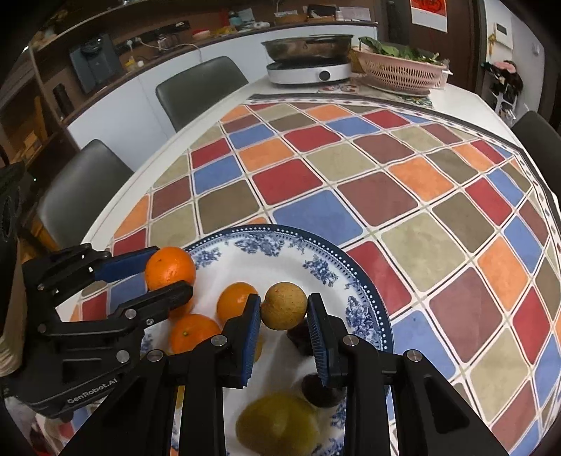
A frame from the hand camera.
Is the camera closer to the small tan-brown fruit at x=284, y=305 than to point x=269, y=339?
yes
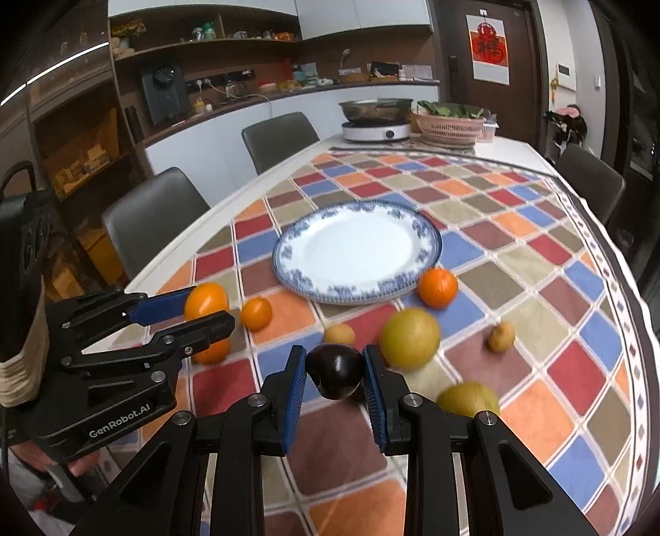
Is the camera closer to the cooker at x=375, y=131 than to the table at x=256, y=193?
no
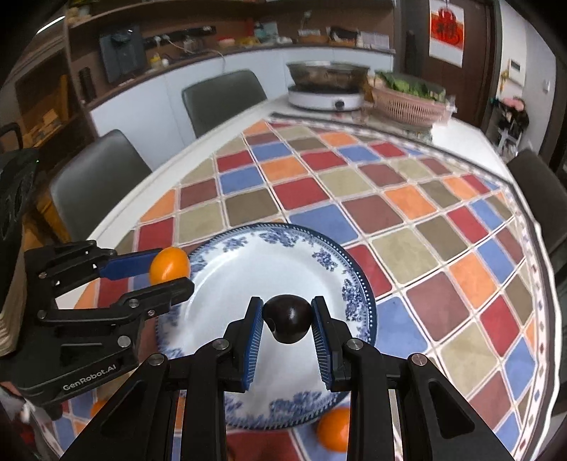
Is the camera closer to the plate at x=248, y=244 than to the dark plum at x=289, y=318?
no
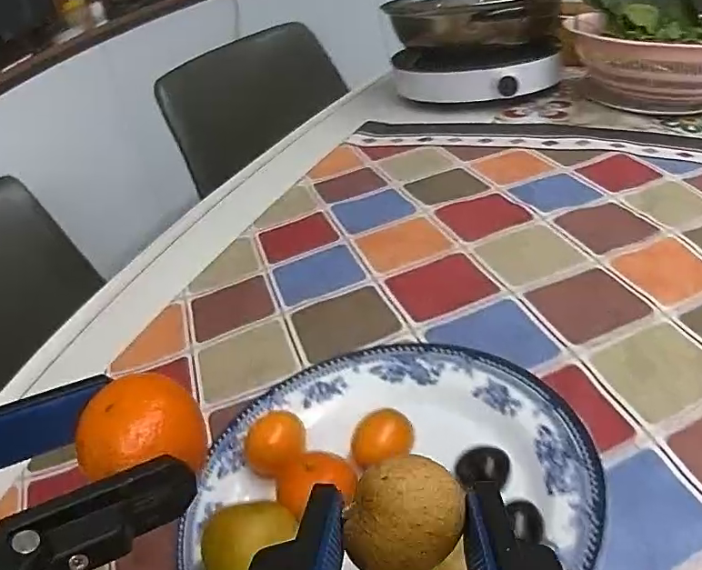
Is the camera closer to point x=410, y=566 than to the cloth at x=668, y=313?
yes
